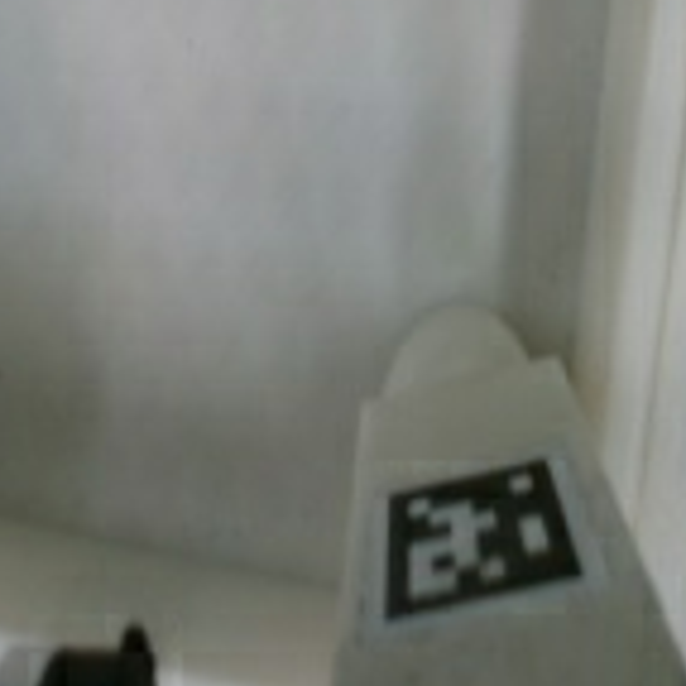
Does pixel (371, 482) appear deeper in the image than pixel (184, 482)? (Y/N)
N

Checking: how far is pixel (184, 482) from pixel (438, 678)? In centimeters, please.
8.7 cm

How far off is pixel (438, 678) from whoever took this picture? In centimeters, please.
7.1 cm

